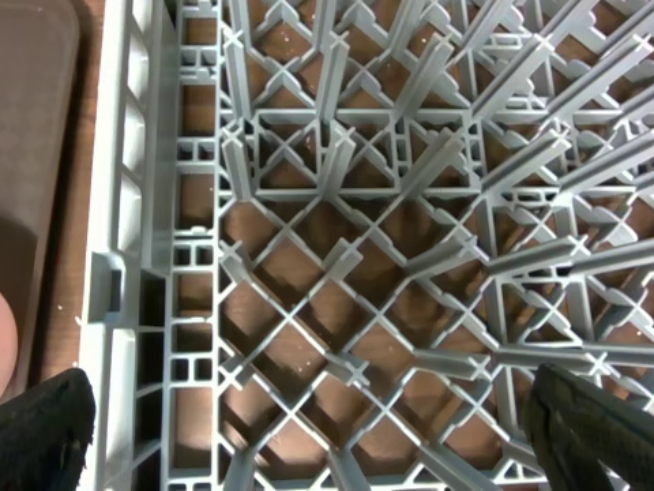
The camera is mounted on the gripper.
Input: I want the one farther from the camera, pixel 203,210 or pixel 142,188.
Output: Pixel 203,210
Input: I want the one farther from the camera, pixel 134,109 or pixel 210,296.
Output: Pixel 210,296
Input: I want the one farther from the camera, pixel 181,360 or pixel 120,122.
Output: Pixel 181,360
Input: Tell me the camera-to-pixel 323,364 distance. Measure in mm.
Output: About 274 millimetres
